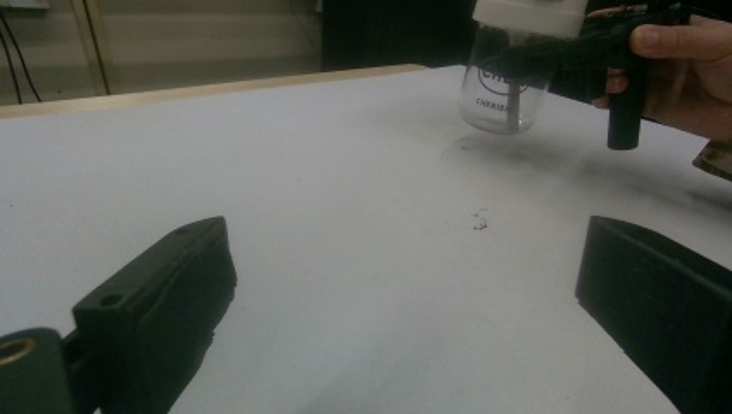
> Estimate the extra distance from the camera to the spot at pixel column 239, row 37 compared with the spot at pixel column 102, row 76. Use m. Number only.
0.302
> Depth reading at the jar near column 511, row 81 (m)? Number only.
0.299
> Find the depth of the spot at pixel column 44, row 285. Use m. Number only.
0.169
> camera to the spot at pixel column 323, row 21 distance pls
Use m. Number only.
1.631
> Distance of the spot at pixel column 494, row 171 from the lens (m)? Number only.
0.324
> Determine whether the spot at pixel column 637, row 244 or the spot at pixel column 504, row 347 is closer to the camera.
spot at pixel column 637, row 244
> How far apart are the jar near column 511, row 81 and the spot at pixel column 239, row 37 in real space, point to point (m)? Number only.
1.544
